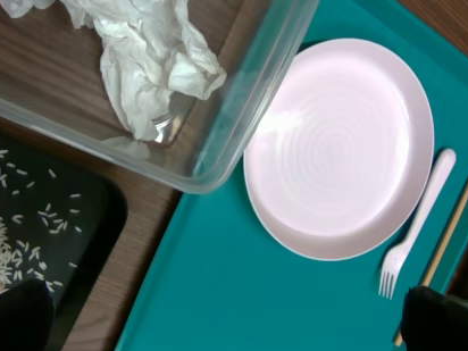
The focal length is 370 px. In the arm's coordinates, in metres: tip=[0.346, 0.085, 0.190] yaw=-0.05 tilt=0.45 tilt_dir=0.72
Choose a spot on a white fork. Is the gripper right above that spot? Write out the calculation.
White fork: at (398, 253)
Where the gripper would land: (141, 175)
Error right in the image ≈ 0.245 m
Error up in the image ≈ -0.087 m
Image right, in the arm's axes = (cos(yaw), sin(yaw)) = (cos(-0.05), sin(-0.05)) = (0.999, -0.050)
Image up, in the arm's axes = (-sin(yaw), cos(yaw)) = (0.050, 0.999)
Move = error right × image right + error up × image up = 0.245 × (0.999, -0.050) + (-0.087) × (0.050, 0.999) = (0.240, -0.099) m
Target = tip + move = (0.346, 0.085) + (0.240, -0.099) = (0.586, -0.014) m
Length of the move = √(0.240² + (-0.099)²) = 0.260 m
Lined up (within 0.02 m)? 0.260 ≥ 0.02, so no
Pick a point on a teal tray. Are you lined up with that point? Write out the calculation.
Teal tray: at (245, 308)
Where the gripper would land: (141, 175)
Error right in the image ≈ 0.088 m
Error up in the image ≈ -0.124 m
Image right, in the arm's axes = (cos(yaw), sin(yaw)) = (cos(-0.05), sin(-0.05)) = (0.999, -0.050)
Image up, in the arm's axes = (-sin(yaw), cos(yaw)) = (0.050, 0.999)
Move = error right × image right + error up × image up = 0.088 × (0.999, -0.050) + (-0.124) × (0.050, 0.999) = (0.082, -0.128) m
Target = tip + move = (0.346, 0.085) + (0.082, -0.128) = (0.428, -0.043) m
Length of the move = √(0.082² + (-0.128)²) = 0.152 m
Lined up (within 0.02 m)? 0.152 ≥ 0.02, so no
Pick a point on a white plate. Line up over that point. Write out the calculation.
White plate: at (339, 151)
Where the gripper would land: (141, 175)
Error right in the image ≈ 0.170 m
Error up in the image ≈ 0.016 m
Image right, in the arm's axes = (cos(yaw), sin(yaw)) = (cos(-0.05), sin(-0.05)) = (0.999, -0.050)
Image up, in the arm's axes = (-sin(yaw), cos(yaw)) = (0.050, 0.999)
Move = error right × image right + error up × image up = 0.170 × (0.999, -0.050) + 0.016 × (0.050, 0.999) = (0.171, 0.007) m
Target = tip + move = (0.346, 0.085) + (0.171, 0.007) = (0.517, 0.092) m
Length of the move = √(0.171² + 0.007²) = 0.171 m
Lined up before the move (within 0.02 m)? 0.171 ≥ 0.02, so no
